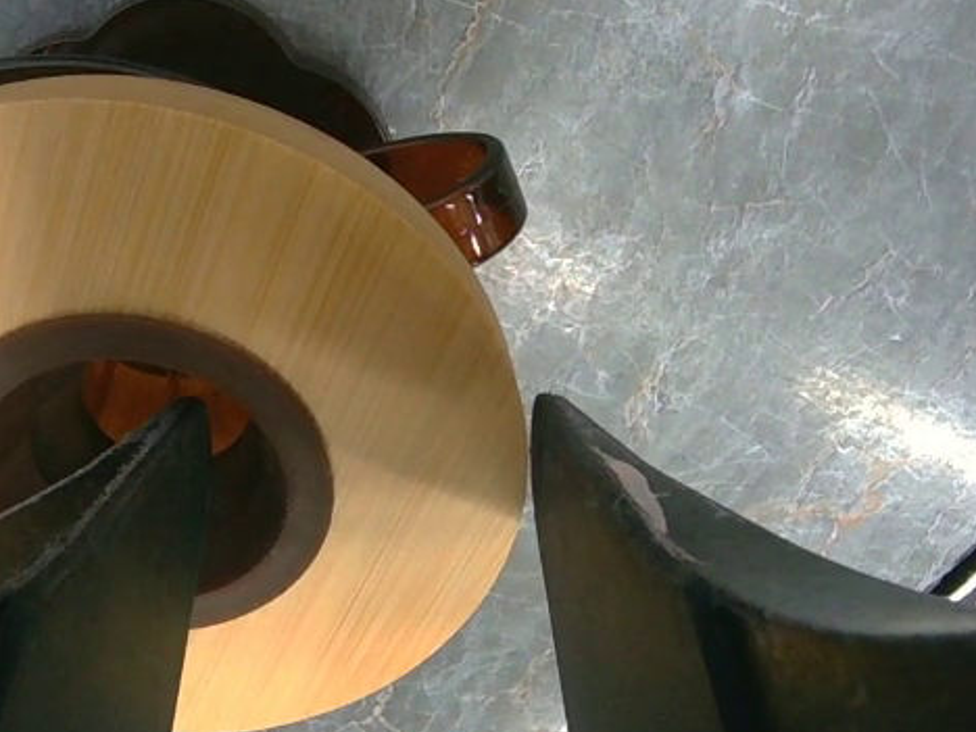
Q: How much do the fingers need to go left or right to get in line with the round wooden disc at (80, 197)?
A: Left by 36 mm.
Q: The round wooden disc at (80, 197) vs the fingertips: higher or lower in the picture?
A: Higher.
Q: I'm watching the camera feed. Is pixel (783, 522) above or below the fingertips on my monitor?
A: Below.
